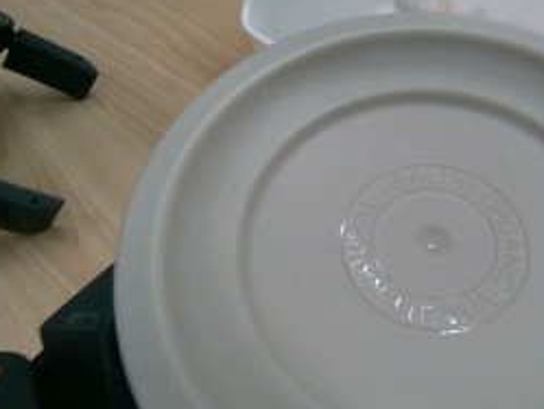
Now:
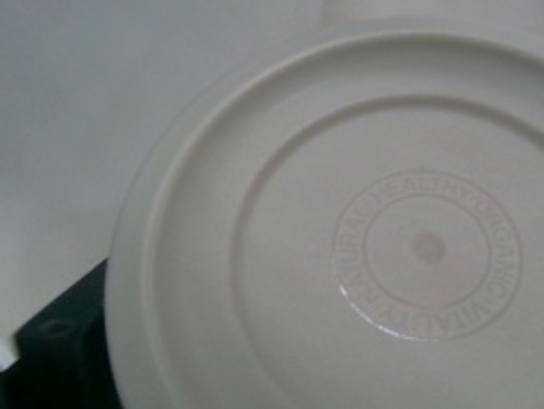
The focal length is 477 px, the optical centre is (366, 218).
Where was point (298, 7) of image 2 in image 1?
out of view
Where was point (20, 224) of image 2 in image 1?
[262, 18]
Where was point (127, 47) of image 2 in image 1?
out of view
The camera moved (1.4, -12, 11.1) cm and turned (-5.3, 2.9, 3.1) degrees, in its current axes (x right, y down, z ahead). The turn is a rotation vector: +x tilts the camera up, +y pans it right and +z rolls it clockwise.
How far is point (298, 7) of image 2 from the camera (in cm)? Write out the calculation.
In image 1: out of view, so can't triangulate
Depth ≈ 15.5 cm
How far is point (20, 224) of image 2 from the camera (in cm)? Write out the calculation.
In image 1: (262, 18)
Lens distortion: small
Without the rotation = (262, 18) rotated by (5.3, -2.9, -3.1) degrees = (219, -32)
Shift in y = -32 − 224 = -256 px
Pixels from centre = -32 − 218 = -250 px
Depth = (focal length × move down − pixels from centre × move ahead) / shift = (477 × (-12) − (-250) × 11.1) / (-256) = (-5724 − (-2775)) / (-256) = -2949 / (-256) = 11.5 cm
